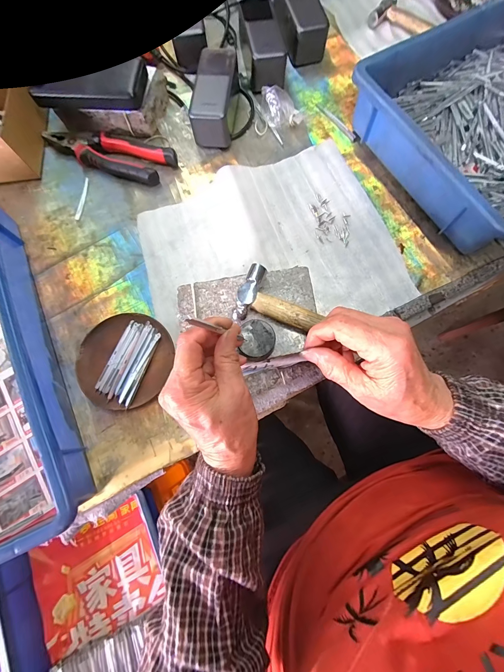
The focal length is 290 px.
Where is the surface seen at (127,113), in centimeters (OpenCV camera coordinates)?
(-18.1, -32.2, 41.9)

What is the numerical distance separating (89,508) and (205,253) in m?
0.338

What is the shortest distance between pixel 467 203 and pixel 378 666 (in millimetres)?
410

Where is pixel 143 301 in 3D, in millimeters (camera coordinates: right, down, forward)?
(-143, -46, 380)

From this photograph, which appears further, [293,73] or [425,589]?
[293,73]

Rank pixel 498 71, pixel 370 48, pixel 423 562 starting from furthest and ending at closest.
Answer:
1. pixel 370 48
2. pixel 498 71
3. pixel 423 562

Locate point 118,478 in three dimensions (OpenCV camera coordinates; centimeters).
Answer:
(-15.0, 16.0, 32.3)

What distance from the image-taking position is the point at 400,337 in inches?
7.92

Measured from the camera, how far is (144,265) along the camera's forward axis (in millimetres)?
393

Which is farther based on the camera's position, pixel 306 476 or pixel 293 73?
pixel 293 73

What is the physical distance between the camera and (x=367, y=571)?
23.7cm

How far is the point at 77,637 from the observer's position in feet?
1.694

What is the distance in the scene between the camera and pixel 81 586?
53.3cm

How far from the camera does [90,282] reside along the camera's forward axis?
1.290ft

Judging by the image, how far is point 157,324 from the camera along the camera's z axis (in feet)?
1.175

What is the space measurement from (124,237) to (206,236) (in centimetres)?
11.8

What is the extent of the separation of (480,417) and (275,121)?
0.460 meters

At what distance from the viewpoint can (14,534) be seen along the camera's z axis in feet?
1.012

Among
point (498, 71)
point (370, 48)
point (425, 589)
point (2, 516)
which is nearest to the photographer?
point (425, 589)

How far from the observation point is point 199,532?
20.6cm

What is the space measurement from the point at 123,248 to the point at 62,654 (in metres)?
0.713

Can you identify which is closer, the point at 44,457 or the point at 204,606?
the point at 204,606

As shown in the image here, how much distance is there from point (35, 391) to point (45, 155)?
38.7 centimetres
